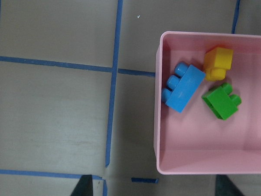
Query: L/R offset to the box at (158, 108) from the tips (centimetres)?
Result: right by 1.8
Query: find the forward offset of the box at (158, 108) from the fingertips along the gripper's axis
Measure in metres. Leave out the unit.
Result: 0.183
